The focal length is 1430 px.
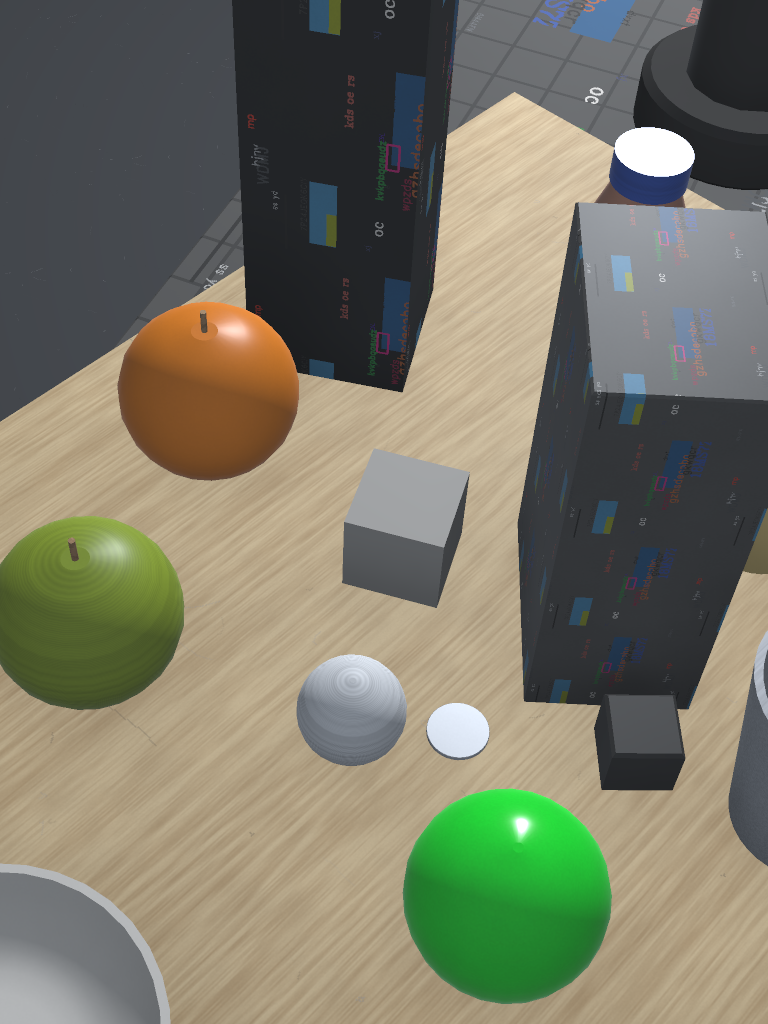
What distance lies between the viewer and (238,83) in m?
0.536

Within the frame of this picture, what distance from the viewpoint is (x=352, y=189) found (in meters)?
0.563

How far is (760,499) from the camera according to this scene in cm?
44.8

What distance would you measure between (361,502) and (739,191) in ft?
1.053

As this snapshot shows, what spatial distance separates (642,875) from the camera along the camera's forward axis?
0.502 m

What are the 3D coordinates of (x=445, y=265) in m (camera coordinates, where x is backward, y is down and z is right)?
(-0.700, -0.121, 0.030)

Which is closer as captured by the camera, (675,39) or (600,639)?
(600,639)

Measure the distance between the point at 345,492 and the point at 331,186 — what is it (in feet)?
0.418

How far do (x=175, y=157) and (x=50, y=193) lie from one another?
0.178 m

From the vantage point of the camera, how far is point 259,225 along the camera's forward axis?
1.927 ft

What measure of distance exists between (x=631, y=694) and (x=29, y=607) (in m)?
0.222

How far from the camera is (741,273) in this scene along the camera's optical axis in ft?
1.472

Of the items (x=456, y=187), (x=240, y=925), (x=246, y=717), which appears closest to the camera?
(x=240, y=925)

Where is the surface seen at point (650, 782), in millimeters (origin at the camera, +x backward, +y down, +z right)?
(-517, 98, 96)

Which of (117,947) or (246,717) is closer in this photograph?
(117,947)

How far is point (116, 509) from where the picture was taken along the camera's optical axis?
1.955 feet

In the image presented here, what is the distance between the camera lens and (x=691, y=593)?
48.7 centimetres
